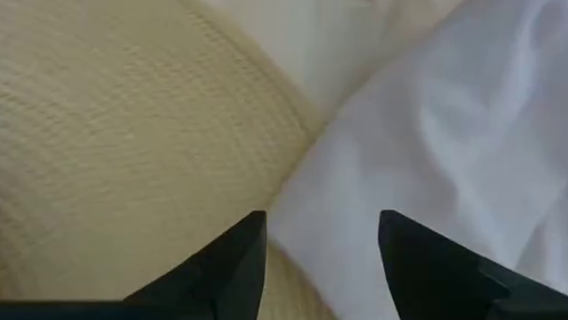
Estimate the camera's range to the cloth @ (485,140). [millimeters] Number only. 177
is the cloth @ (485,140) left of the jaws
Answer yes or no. no
